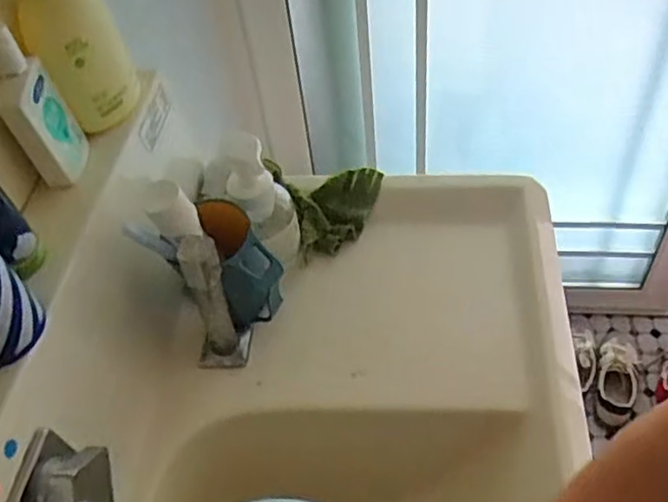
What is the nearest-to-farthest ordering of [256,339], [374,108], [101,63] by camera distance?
[101,63] → [256,339] → [374,108]

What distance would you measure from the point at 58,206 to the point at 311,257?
23.2cm

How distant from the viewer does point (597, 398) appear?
1.353 m

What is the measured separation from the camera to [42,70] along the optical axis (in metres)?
0.524

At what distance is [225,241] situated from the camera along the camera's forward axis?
22.88 inches

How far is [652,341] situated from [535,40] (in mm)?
753

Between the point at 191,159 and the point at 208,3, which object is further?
the point at 208,3

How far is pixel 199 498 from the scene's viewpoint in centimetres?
60.3

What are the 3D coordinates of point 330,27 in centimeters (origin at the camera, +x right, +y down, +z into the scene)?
(-0.6, -37.3, 108.4)

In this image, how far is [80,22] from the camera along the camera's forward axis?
20.43 inches

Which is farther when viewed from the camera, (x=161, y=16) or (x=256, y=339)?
(x=161, y=16)

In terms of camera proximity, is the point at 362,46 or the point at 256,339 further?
the point at 362,46

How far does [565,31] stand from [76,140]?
95.4 cm

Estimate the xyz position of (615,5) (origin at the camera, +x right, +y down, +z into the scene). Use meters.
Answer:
(0.548, -0.477, 1.206)

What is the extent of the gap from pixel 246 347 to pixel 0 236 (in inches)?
9.41

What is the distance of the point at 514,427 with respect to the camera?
57.4cm

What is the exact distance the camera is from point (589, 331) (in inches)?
58.74

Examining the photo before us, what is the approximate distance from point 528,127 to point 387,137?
29.7 centimetres

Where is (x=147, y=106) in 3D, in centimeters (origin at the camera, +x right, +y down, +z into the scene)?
(-17.0, -13.4, 62.1)

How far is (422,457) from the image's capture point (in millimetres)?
606

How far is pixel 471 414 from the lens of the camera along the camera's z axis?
57.4 cm

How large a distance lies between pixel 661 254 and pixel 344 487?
1.064 metres

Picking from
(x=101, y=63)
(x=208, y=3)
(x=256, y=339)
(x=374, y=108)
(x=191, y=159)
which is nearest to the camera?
(x=101, y=63)
